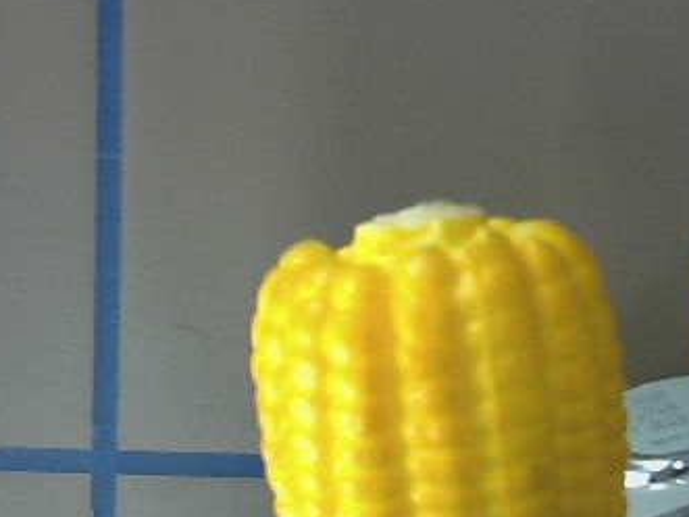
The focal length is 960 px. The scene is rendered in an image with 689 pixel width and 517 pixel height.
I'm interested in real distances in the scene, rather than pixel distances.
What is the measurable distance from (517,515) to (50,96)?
30.5cm

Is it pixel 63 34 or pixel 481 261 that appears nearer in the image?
pixel 481 261

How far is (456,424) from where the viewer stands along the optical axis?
0.12m

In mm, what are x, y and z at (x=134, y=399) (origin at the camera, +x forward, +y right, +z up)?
(385, -83, -56)

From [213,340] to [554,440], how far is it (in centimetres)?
27.3

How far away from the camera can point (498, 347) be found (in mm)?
118

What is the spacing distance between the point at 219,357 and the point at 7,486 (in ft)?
0.33

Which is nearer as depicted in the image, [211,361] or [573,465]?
[573,465]

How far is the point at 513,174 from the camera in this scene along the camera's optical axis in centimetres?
37.3

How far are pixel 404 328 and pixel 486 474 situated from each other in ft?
0.07

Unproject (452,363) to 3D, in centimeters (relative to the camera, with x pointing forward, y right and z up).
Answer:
(11.7, 1.3, -1.3)

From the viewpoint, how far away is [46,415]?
15.21 inches

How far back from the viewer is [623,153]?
37.1 cm

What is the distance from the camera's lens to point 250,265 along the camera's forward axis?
37.9 cm

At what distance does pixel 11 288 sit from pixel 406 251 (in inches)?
11.54

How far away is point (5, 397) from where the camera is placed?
386 millimetres

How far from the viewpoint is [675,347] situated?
1.232ft

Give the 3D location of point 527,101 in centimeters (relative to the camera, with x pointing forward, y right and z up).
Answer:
(37.1, 7.1, 6.1)

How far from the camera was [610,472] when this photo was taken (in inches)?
5.00

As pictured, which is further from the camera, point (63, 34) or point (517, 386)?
point (63, 34)

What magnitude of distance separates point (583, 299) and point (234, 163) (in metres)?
0.27
